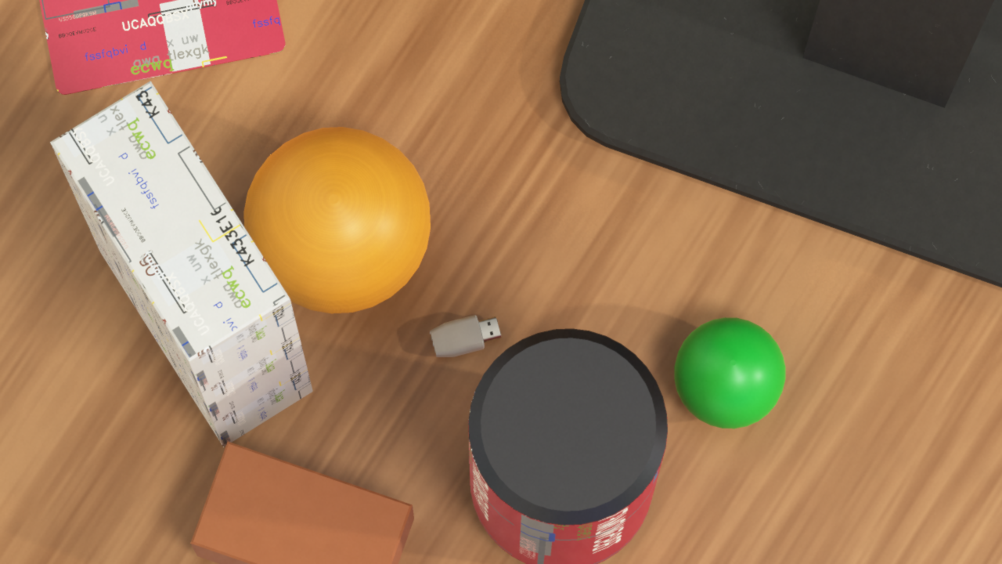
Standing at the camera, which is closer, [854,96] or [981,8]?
[981,8]

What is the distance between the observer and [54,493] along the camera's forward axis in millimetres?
1405

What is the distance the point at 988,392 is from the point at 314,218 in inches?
10.06

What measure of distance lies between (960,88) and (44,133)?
0.336 metres

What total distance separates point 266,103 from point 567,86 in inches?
4.38

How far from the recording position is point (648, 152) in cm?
142.2

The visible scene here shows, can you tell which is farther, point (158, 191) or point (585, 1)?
point (585, 1)

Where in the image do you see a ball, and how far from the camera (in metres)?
(729, 373), 1.375 metres

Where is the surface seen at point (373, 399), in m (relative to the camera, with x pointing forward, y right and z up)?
(1.412, -0.046, -0.043)

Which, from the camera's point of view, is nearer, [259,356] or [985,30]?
[259,356]

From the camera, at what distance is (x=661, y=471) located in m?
1.407

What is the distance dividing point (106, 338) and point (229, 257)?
0.581 ft

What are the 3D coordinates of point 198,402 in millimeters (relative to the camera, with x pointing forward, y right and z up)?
(1379, -107, -43)

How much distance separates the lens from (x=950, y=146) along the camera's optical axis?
142.2 cm

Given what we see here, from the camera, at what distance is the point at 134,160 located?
1258 millimetres

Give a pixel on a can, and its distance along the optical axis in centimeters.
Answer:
(565, 447), 128.5 centimeters

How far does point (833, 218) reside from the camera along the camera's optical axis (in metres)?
1.417

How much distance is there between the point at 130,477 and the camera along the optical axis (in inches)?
55.37

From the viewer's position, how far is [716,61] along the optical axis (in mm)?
1429
